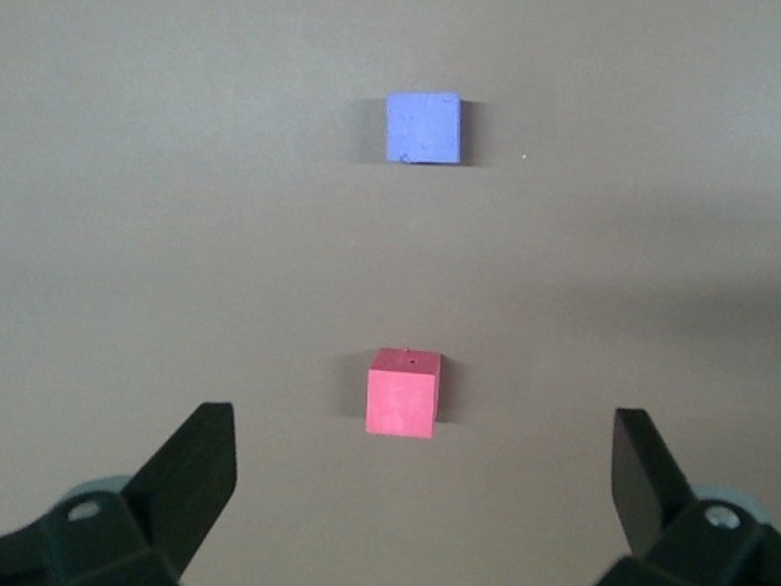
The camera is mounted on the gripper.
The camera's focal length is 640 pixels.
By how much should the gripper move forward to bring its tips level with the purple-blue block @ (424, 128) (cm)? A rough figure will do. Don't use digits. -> Thirty-nine centimetres.
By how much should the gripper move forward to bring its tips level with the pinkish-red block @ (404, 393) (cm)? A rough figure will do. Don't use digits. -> Thirty-nine centimetres.
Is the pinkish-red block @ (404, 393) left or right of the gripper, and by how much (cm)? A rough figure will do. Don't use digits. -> Four centimetres left.
